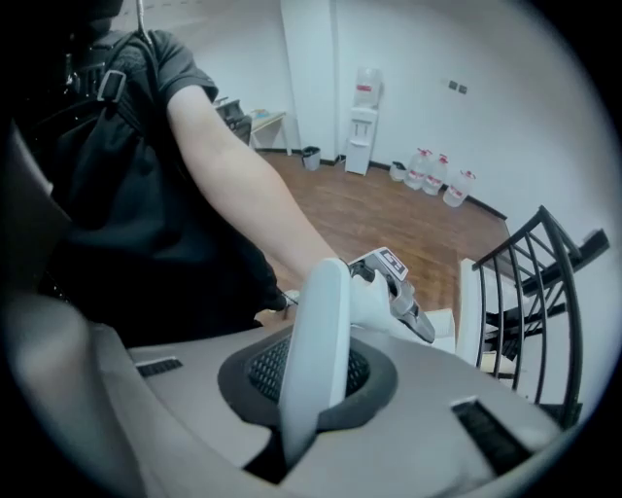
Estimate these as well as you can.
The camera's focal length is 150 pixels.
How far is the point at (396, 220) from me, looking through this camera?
Somewhere near 146.9 cm.
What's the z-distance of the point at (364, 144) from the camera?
Approximately 151.8 cm.
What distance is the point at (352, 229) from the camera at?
Close to 146.7 cm.
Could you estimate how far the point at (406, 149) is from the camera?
Roughly 153.0 cm.
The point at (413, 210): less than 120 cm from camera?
No
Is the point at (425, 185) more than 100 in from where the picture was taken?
No
